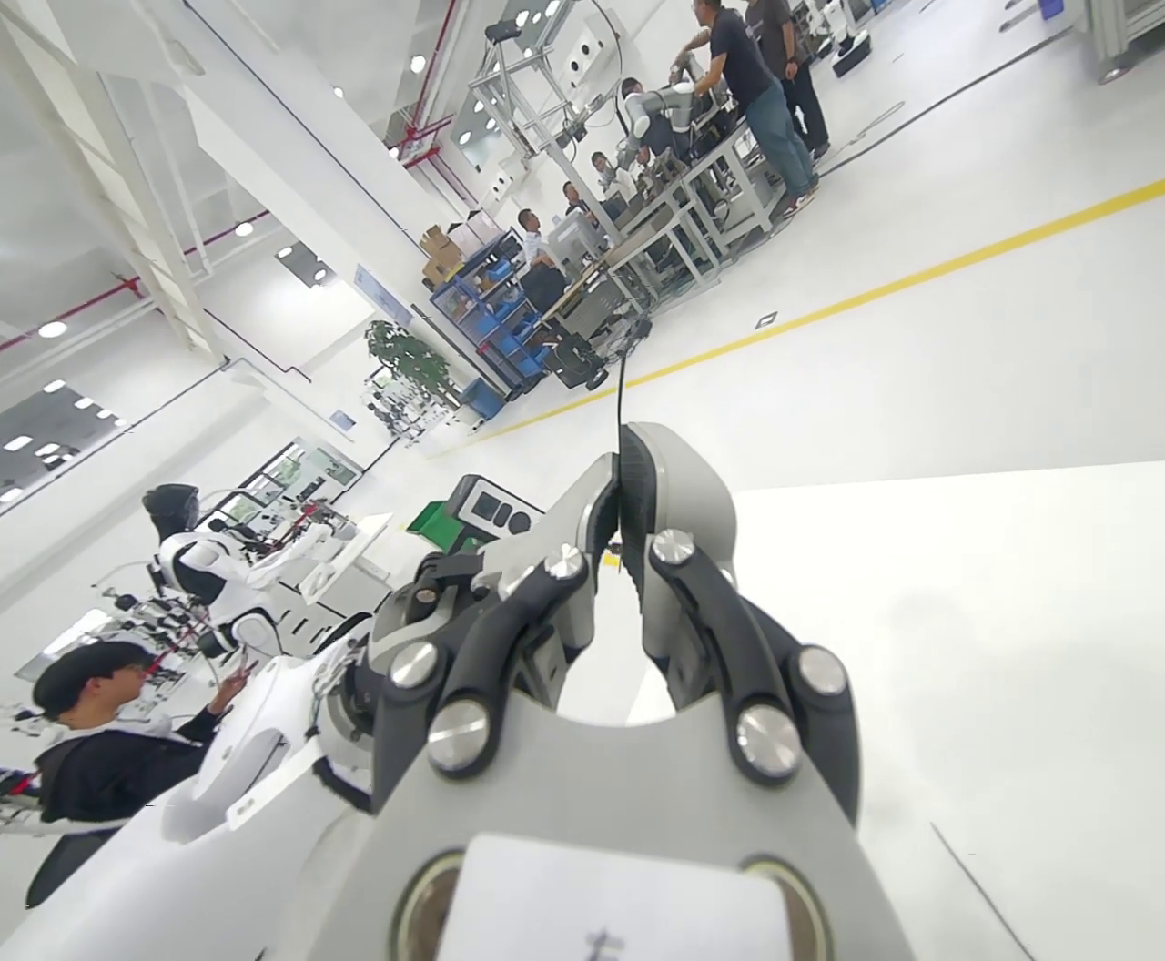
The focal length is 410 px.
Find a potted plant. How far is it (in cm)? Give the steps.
Location: (406, 355)
Edges: (366, 331), (458, 392)
Apparent size = sqrt((458 - 366)^2 + (392 - 331)^2) = 110 px
True size ≈ 131.1 cm
Distance = focal length * true size / apparent size = 410 * 131.1 / 110 = 488.6 cm
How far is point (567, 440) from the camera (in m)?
3.159
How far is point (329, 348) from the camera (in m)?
6.091
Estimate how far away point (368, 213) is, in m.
4.457
